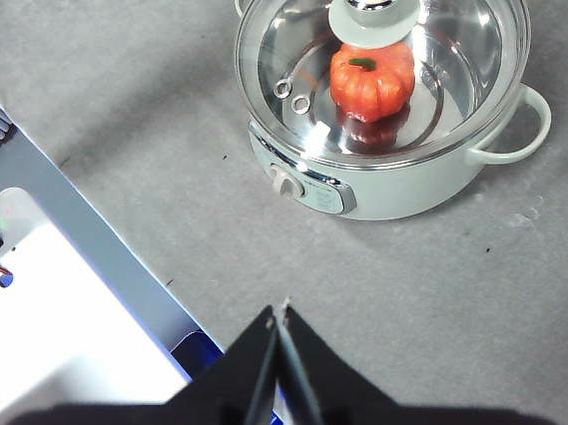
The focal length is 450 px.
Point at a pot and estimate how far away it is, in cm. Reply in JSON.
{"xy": [400, 183], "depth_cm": 36.3}
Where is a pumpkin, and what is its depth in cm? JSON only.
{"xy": [372, 81], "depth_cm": 40.0}
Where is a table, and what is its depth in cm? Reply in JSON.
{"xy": [450, 311], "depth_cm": 42.7}
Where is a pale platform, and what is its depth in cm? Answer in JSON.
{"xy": [42, 322], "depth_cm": 50.4}
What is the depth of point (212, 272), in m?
0.487
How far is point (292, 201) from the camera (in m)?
0.494
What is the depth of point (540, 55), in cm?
49.2
